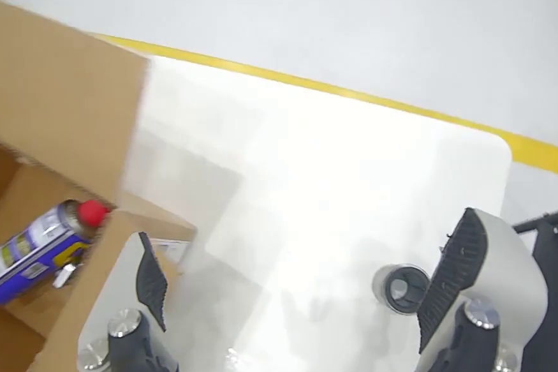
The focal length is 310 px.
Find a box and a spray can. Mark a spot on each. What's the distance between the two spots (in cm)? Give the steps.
Box: pixel (25, 108), depth ≈ 24.8 cm
Spray can: pixel (56, 238), depth ≈ 34.7 cm
Gap in the image plane ≈ 12.9 cm
Depth gap = 34.7 - 24.8 = 9.9 cm
Distance = √(gap in the image plane² + depth gap²) = √(12.9² + 9.9²) = 16.3 cm
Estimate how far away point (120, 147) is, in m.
0.232
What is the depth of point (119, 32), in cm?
123.0
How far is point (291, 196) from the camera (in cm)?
40.5
